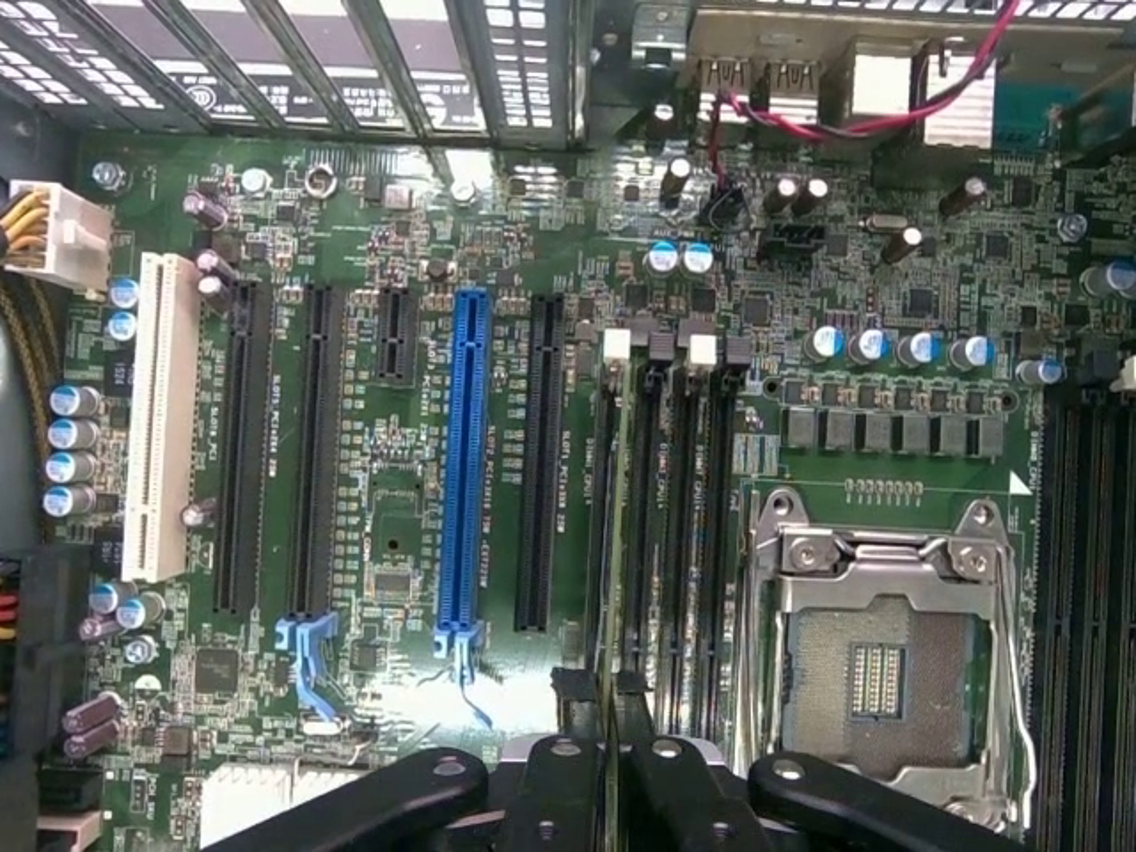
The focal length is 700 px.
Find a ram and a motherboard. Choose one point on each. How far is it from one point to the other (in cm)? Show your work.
Ram: at (615, 568), depth ≈ 18.2 cm
Motherboard: at (409, 231), depth ≈ 19.5 cm
Gap across the image ≈ 10.8 cm
Depth gap = 19.5 - 18.2 = 1.3 cm
Total distance = √(gap across the image² + depth gap²) = √(10.8² + 1.3²) = 10.9 cm
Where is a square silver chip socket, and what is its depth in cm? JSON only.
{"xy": [881, 657], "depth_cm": 19.0}
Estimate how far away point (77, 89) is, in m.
0.174
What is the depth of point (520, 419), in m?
0.193
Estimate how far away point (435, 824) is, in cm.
8.6
